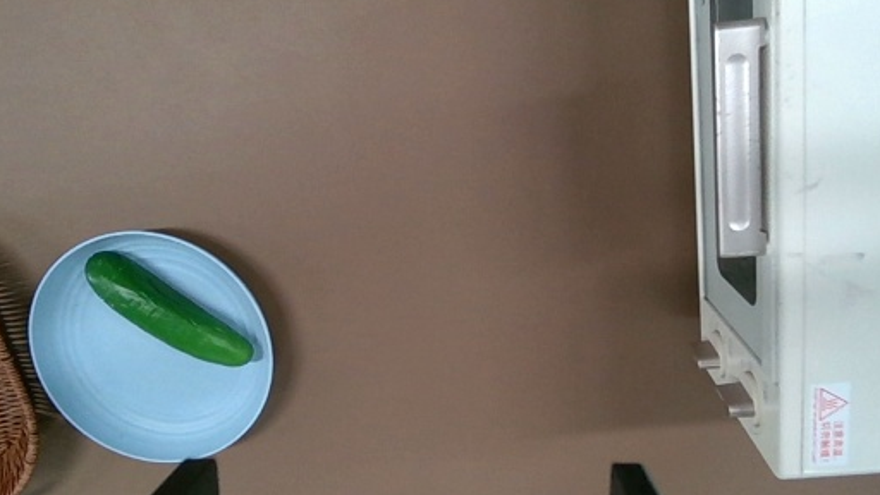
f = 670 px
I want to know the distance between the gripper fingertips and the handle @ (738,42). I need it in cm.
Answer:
30.0 cm.
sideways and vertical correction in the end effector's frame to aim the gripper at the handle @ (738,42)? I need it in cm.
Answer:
15.5 cm right, 13.1 cm up.
